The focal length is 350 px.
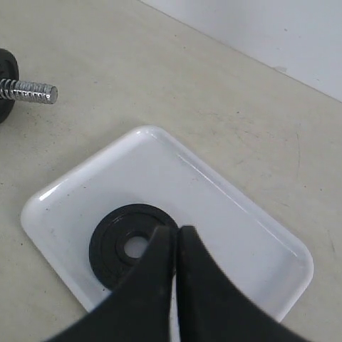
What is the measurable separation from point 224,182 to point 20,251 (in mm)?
229

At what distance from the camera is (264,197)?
41.0cm

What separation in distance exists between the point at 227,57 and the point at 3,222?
0.401 m

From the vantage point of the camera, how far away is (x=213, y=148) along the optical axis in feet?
1.478

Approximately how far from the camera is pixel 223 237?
37.7 centimetres

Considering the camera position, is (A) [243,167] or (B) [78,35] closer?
(A) [243,167]

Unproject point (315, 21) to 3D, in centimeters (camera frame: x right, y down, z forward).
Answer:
(19.0, -19.6, 45.4)

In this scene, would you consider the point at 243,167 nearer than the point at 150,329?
No

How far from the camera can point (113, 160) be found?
43.1 cm

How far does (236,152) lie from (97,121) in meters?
0.190

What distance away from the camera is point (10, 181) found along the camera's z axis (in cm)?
41.3

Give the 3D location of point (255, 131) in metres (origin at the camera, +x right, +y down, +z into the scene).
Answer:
(0.115, -0.053, 0.470)

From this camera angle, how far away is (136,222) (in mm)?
372

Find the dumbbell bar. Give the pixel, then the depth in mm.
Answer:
(25, 90), 419 mm

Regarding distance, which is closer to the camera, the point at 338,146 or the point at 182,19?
the point at 338,146

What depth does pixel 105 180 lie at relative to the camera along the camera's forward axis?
0.415 m

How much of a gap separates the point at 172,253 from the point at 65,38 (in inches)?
22.28

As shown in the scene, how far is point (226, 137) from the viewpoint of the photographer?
46.3 cm

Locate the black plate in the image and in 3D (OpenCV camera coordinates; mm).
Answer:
[114,250], at (-56, 78, 354)

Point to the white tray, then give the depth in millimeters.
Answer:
(239, 236), 378 millimeters
